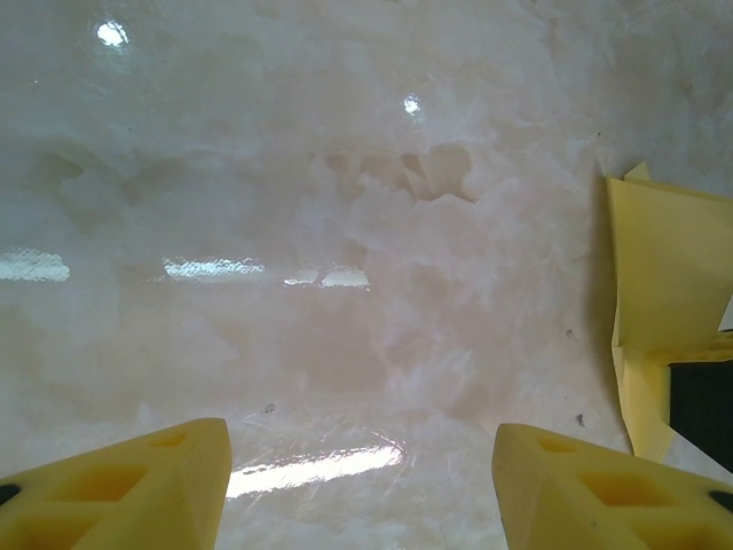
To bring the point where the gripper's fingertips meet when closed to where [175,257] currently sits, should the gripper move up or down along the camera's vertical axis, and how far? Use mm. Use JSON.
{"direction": "up", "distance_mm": 42}

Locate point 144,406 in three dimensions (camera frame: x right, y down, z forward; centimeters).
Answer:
(-7.4, 4.4, 15.4)

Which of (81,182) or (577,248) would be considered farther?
(577,248)

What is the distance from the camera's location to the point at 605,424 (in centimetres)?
28.1

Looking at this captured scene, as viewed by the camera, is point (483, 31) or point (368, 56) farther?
point (483, 31)

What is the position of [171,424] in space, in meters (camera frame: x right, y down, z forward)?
(-0.066, 0.052, 0.159)

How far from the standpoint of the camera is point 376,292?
0.639ft

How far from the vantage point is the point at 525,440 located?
0.08 meters

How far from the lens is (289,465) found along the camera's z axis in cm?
18.1

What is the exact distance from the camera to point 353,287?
0.621 ft

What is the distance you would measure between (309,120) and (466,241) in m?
0.09

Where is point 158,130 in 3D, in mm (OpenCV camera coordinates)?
(-67, -50, 150)

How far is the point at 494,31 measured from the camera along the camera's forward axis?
216 mm

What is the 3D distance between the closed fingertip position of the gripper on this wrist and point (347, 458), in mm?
109

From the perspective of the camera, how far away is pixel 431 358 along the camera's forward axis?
21.2 centimetres

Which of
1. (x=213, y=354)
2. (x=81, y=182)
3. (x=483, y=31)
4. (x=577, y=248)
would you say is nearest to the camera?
(x=81, y=182)

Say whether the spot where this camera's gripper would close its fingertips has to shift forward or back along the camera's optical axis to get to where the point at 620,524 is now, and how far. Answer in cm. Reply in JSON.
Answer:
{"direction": "back", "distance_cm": 3.6}

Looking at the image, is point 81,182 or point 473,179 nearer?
point 81,182

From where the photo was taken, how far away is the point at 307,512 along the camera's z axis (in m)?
0.19

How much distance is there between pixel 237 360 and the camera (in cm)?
16.8

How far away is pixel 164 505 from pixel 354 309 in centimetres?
12.9

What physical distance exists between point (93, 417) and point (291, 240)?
3.58 inches

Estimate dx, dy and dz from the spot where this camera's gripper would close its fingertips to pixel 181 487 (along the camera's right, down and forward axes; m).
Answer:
(-0.029, -0.001, -0.022)

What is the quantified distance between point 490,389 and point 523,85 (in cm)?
15.6

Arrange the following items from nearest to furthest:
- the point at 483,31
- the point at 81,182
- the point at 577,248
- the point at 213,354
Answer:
the point at 81,182 → the point at 213,354 → the point at 483,31 → the point at 577,248

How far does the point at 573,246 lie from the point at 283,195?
17.2 cm

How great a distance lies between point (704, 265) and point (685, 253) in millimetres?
11
